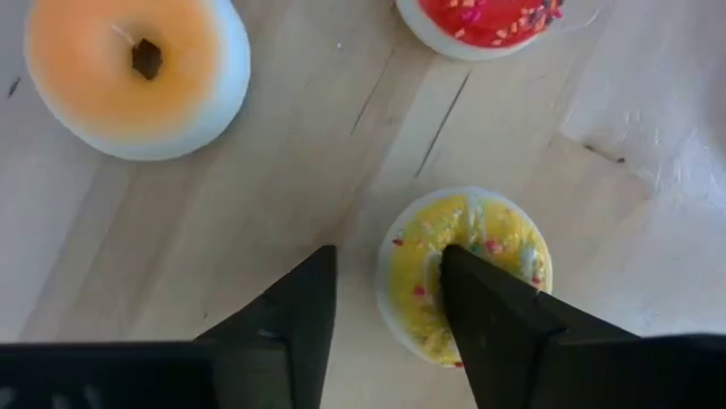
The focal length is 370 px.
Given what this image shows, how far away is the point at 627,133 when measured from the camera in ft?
0.37

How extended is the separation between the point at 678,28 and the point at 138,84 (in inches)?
6.09

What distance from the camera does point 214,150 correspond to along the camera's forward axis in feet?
0.33

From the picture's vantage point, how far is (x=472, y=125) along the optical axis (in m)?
0.11

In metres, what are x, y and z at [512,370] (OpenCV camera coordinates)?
(0.028, 0.031, 0.067)

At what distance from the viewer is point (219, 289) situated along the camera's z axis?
0.10 metres

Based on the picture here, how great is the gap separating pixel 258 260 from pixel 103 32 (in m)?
0.06

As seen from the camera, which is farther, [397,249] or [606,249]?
[606,249]

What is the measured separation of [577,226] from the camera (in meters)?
0.11

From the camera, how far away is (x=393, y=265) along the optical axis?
93 mm

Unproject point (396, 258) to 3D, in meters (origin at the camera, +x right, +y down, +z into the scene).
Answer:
(0.009, 0.014, 0.093)

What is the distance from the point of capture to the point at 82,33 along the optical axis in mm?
77

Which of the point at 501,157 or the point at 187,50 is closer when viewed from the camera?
the point at 187,50

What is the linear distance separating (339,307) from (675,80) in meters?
0.13

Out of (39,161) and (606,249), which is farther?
(606,249)

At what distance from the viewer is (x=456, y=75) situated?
107 millimetres

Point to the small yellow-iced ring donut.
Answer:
(415, 259)

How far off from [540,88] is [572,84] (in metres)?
0.01
